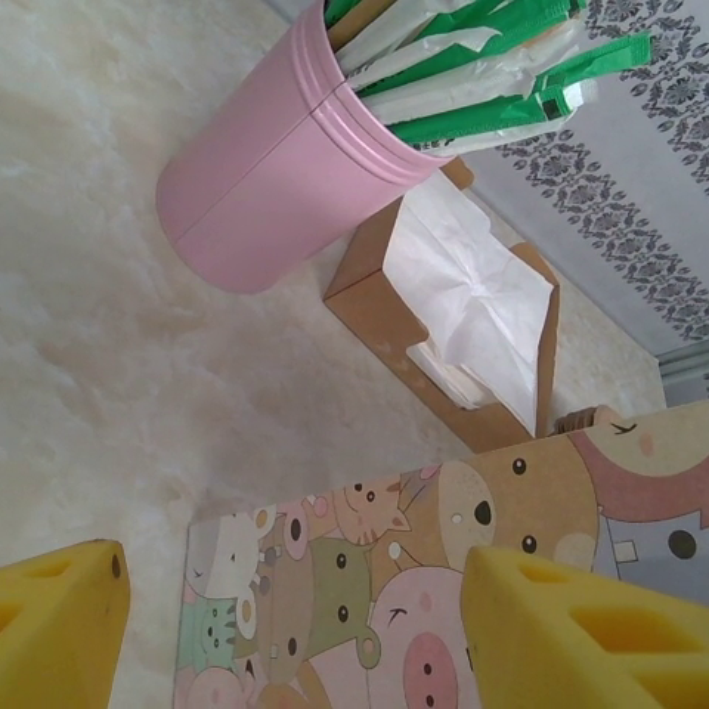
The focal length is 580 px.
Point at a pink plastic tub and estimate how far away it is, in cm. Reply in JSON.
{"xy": [293, 163], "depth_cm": 28.6}
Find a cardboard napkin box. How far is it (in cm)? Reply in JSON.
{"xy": [362, 296], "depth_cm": 41.4}
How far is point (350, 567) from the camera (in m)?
0.208
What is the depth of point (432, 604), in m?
0.177
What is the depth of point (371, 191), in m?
0.296
